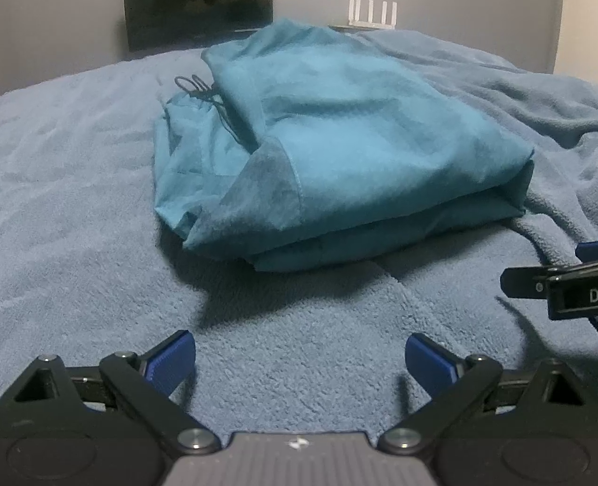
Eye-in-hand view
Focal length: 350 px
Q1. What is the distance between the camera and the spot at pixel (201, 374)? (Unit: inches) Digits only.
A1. 6.0

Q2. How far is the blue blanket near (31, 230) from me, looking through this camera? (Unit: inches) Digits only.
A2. 8.7

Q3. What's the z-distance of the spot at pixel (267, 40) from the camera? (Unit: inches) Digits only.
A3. 16.4

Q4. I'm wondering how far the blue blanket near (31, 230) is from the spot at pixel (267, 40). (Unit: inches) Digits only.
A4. 14.5

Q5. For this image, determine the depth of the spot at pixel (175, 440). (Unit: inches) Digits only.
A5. 2.3

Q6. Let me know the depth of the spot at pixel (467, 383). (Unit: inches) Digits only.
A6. 3.1

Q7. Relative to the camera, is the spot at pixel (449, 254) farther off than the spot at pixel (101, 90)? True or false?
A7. false

